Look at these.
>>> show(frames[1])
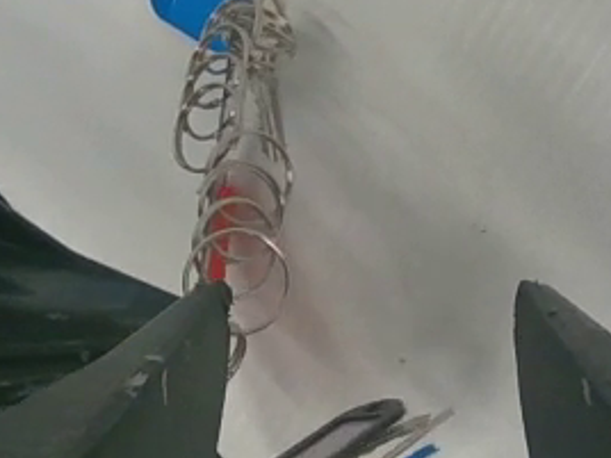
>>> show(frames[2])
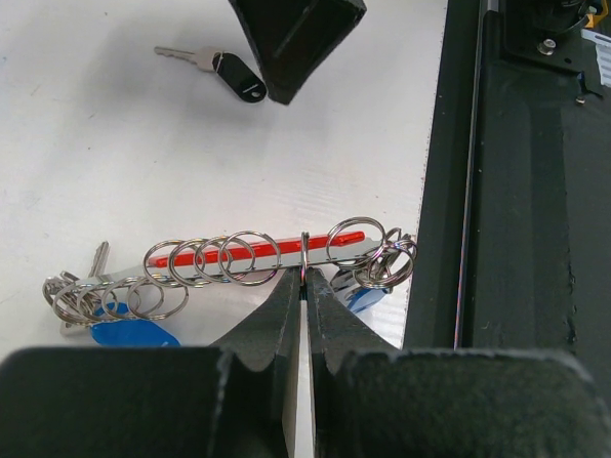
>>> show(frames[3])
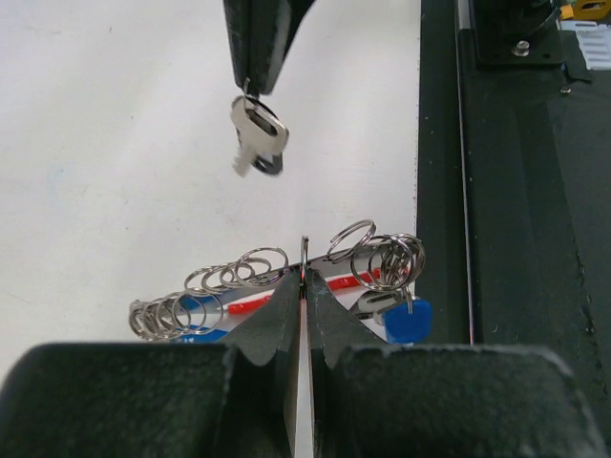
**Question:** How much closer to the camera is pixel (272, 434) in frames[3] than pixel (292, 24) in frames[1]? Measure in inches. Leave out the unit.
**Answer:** 8.2

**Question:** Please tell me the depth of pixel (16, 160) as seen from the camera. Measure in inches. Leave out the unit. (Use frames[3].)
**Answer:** 13.2

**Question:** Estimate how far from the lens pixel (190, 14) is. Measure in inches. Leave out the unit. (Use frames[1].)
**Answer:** 11.5

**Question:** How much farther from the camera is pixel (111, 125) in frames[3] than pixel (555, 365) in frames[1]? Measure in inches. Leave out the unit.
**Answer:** 9.1

